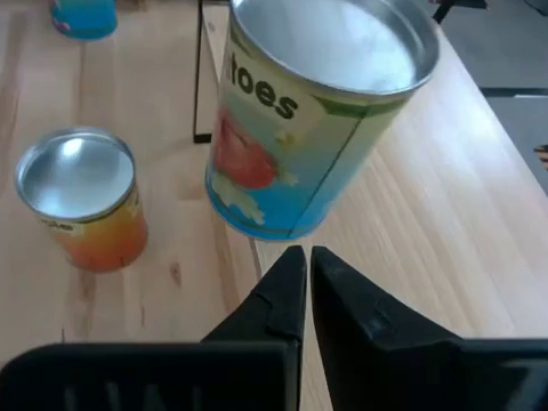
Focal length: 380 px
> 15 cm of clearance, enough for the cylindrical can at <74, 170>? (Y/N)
Y
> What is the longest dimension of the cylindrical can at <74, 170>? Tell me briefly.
Judging from the image, the cylindrical can at <74, 170> is about 10.8 cm long.
